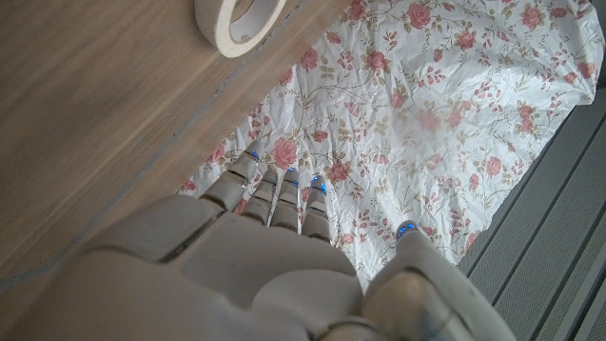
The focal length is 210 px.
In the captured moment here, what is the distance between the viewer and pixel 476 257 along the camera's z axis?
1.170m

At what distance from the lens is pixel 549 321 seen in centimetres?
121.6

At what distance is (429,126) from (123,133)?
0.742m

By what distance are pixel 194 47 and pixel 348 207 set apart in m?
0.555

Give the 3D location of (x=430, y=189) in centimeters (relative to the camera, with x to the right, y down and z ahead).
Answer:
(41.7, 5.7, 68.5)

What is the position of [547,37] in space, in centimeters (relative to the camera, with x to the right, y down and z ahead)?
(86.7, -43.4, 75.2)

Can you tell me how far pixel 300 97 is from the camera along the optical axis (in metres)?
0.636

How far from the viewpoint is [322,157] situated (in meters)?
0.649

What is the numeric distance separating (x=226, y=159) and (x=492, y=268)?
1528 millimetres

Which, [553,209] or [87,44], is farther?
[553,209]

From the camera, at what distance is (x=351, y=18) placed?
2.155 ft

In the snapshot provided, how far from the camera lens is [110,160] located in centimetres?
24.1

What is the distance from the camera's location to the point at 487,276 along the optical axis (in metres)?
1.181

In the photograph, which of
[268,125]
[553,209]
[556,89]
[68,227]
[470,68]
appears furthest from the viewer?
[553,209]

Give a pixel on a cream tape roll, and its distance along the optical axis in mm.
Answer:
(242, 21), 248 mm

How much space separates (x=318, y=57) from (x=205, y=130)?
1.309 feet

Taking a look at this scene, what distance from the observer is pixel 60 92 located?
0.480 ft

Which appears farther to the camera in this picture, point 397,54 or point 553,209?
point 553,209
